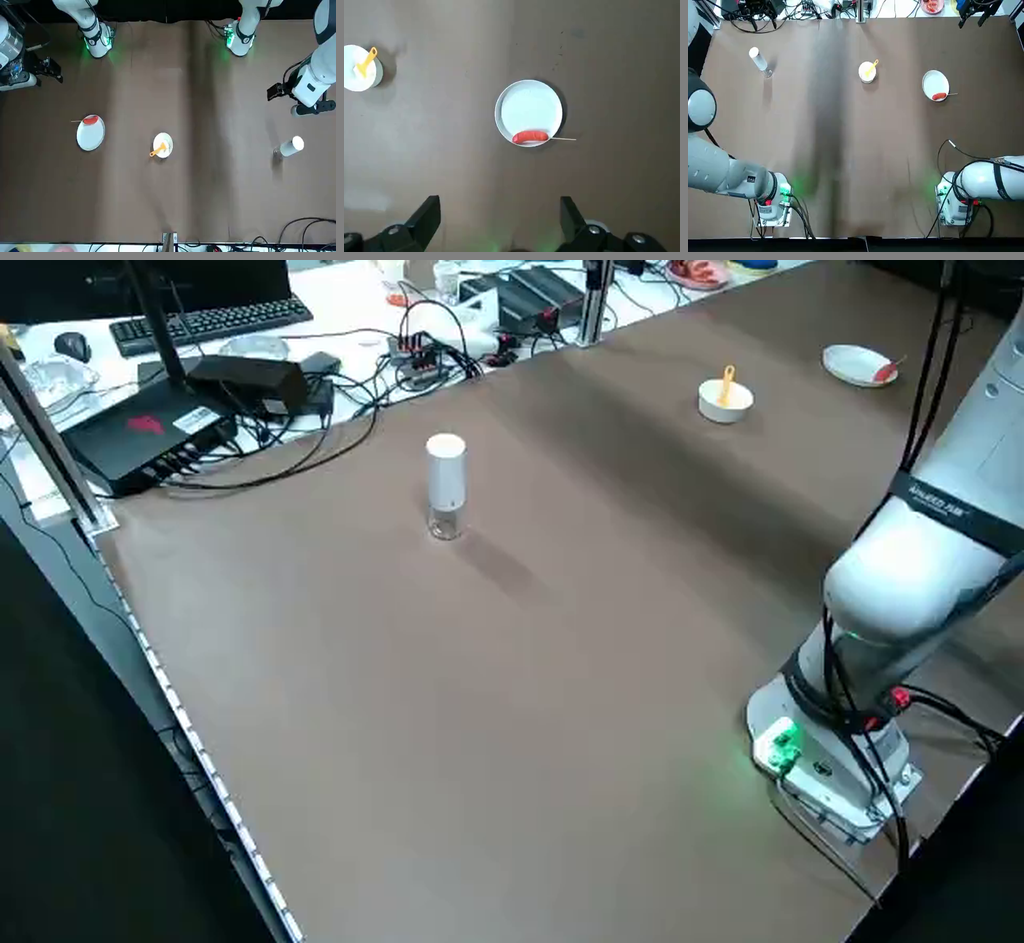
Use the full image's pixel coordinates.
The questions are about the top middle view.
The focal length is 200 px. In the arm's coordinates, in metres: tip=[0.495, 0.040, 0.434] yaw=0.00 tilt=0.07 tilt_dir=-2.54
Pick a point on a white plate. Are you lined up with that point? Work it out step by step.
White plate: at (528, 107)
Where the gripper would land: (519, 122)
Error right in the picture ≈ 0.026 m
Error up in the picture ≈ 0.043 m
Picture right, in the arm's axes = (cos(yaw), sin(yaw)) = (cos(0.00), sin(0.00)) = (1.000, 0.000)
Picture up, in the arm's axes = (-sin(yaw), cos(yaw)) = (0.000, 1.000)
Move = error right * picture right + error up * picture up = 0.026 * (1.000, 0.000) + 0.043 * (0.000, 1.000) = (0.026, 0.043) m
Target = tip + move = (0.495, 0.040) + (0.026, 0.043) = (0.521, 0.083) m
Distance to move = sqrt(0.026^2 + 0.043^2) = 0.050 m
Lined up (within 0.02 m)? 0.050 >= 0.02, so no
